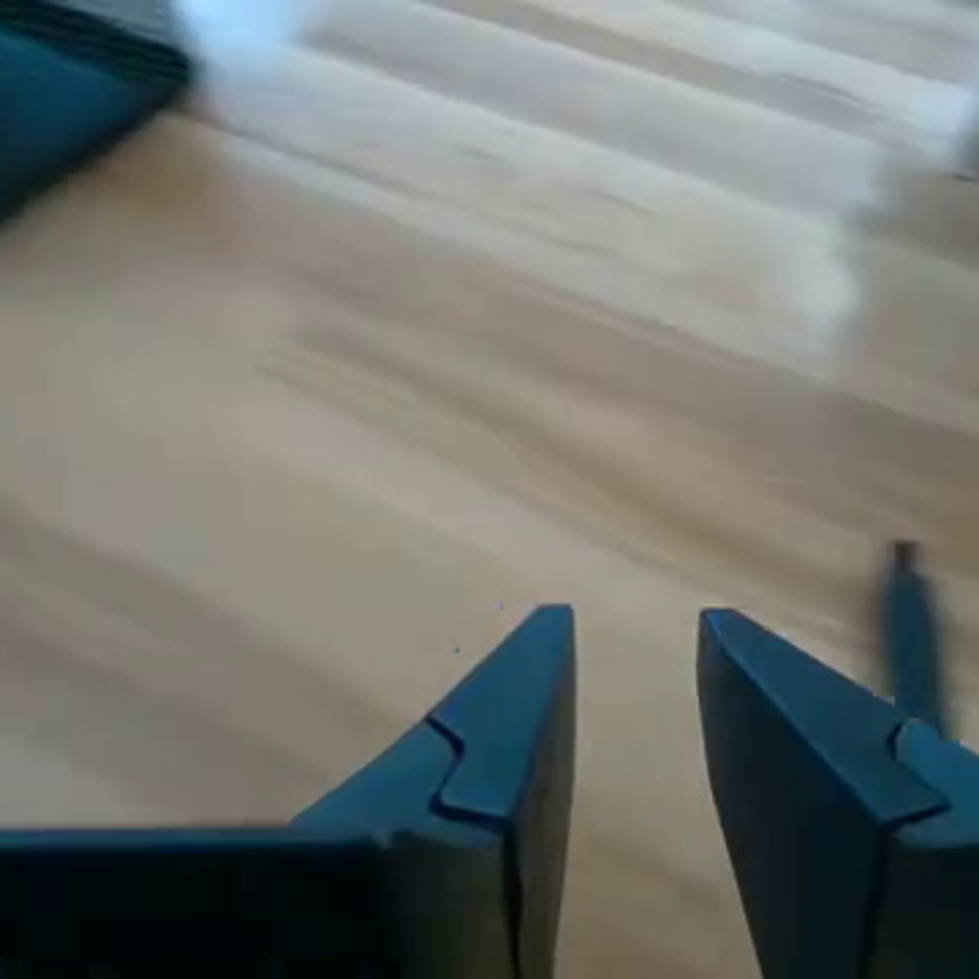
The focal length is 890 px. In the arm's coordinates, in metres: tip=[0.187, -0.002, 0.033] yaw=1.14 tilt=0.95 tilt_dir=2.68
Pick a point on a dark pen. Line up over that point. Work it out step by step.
Dark pen: pixel (915, 632)
Going straight down, the gripper lands at: (611, 784)
Offset right in the picture ~ 0.063 m
Offset up in the picture ~ 0.032 m
Picture right, in the arm's axes = (cos(yaw), sin(yaw)) = (cos(1.14), sin(1.14)) = (0.418, 0.909)
Picture up, in the arm's axes = (-sin(yaw), cos(yaw)) = (-0.909, 0.418)
Move = offset right * picture right + offset up * picture up = 0.063 * (0.418, 0.909) + 0.032 * (-0.909, 0.418) = (-0.003, 0.071) m
Goal = tip + move = (0.187, -0.002) + (-0.003, 0.071) = (0.184, 0.069) m
Length of the move = sqrt((-0.003)**2 + 0.071**2) = 0.071 m
Lined up before moving (within 0.02 m)? 0.071 >= 0.02, so no
